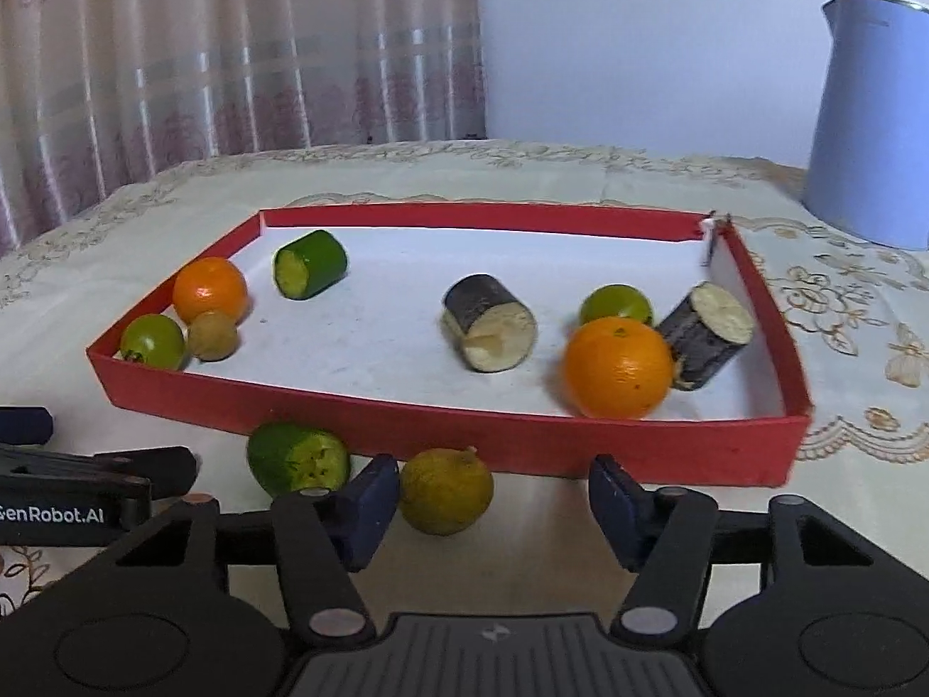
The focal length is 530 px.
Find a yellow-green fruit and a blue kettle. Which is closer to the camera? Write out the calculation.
Yellow-green fruit: at (445, 486), depth ≈ 15.7 cm
Blue kettle: at (883, 175), depth ≈ 35.4 cm
Comparison: 15.7 < 35.4
Answer: yellow-green fruit
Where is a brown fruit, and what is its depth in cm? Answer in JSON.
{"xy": [212, 335], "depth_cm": 23.7}
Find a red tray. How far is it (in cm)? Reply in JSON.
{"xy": [753, 450], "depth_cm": 16.1}
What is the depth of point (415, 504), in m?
0.16
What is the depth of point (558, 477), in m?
0.18
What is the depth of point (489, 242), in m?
0.33
